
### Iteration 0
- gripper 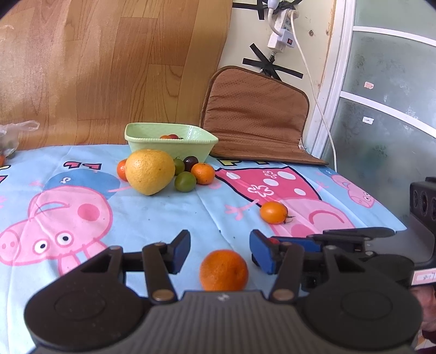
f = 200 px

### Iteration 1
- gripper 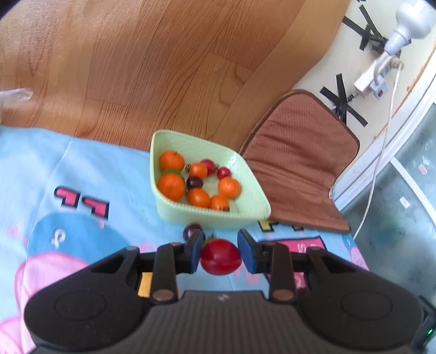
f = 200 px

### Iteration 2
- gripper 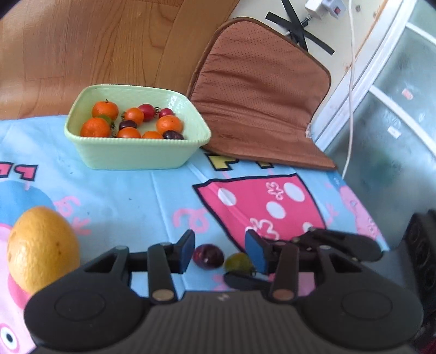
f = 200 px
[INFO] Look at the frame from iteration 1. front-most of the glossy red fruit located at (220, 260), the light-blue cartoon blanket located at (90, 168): glossy red fruit
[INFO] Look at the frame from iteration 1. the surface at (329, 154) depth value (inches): 19.1
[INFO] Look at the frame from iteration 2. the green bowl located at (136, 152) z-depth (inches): 7.3
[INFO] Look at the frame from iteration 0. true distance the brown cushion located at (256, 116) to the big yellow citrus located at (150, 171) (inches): 17.0
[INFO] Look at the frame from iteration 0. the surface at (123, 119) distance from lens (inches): 17.6
